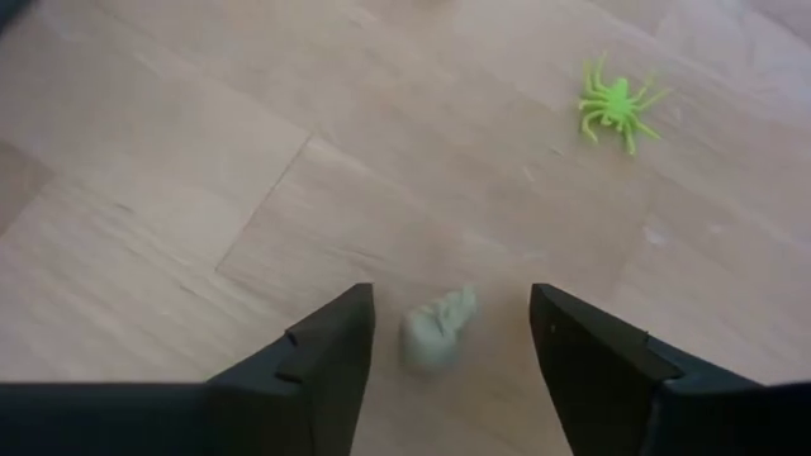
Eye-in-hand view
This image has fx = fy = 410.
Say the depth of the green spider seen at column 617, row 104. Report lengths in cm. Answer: 13cm
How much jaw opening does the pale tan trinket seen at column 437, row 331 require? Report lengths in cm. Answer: 2cm
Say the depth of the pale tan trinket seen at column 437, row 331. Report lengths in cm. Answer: 11cm
